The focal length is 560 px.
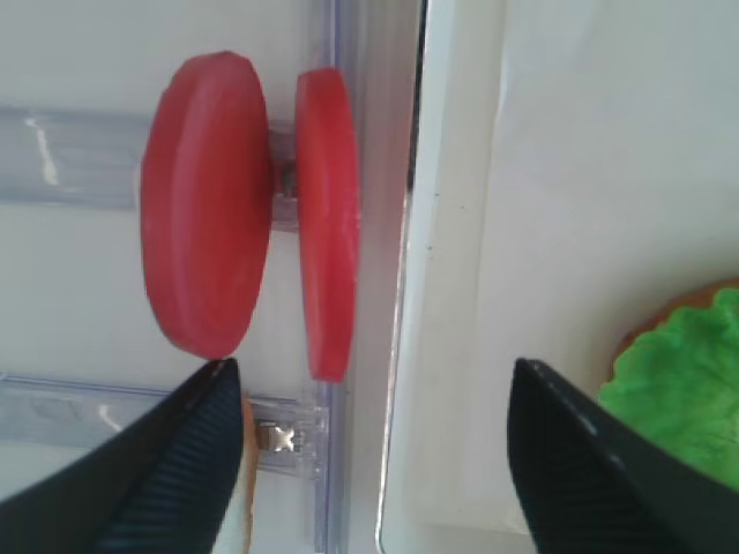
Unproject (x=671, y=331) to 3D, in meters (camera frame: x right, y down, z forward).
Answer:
(0.097, 0.026, 0.184)

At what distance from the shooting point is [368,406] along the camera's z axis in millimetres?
234

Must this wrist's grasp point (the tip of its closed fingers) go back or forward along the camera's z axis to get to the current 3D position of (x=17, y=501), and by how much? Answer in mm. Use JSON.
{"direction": "back", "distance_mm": 53}

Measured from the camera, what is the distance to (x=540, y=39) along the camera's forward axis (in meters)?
0.175

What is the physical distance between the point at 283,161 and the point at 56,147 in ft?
0.269

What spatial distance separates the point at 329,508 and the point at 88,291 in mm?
142

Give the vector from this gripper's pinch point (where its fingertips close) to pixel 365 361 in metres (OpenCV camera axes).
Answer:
(-0.003, 0.016, 0.104)

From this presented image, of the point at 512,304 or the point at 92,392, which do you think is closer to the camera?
the point at 512,304

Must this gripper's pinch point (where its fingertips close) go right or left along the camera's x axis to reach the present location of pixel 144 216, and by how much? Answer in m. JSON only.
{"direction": "left", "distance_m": 0.046}

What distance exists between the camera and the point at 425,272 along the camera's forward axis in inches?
8.20

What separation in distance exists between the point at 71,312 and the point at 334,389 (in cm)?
11.0

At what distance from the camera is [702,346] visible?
0.188 m

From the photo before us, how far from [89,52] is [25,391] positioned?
150mm

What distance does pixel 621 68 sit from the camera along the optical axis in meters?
0.176

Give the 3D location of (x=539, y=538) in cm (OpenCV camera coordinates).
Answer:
(3.0, 5.1, 10.2)

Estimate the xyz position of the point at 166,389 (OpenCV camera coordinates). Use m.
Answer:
(-0.086, 0.058, 0.239)

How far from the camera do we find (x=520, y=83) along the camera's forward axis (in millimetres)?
181

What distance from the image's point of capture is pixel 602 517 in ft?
0.252

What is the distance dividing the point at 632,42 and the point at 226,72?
122 millimetres

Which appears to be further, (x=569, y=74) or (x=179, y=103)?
(x=569, y=74)

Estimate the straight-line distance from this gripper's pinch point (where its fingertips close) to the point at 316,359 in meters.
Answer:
0.019

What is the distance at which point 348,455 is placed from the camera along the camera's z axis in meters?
0.246

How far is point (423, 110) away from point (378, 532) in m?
0.194

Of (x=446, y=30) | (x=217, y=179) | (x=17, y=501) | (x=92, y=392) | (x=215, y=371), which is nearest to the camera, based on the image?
(x=17, y=501)

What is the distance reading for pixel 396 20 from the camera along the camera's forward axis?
6.87 inches

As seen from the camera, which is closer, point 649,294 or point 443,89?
point 443,89

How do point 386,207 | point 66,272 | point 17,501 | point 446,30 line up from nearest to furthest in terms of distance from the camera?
1. point 17,501
2. point 446,30
3. point 386,207
4. point 66,272
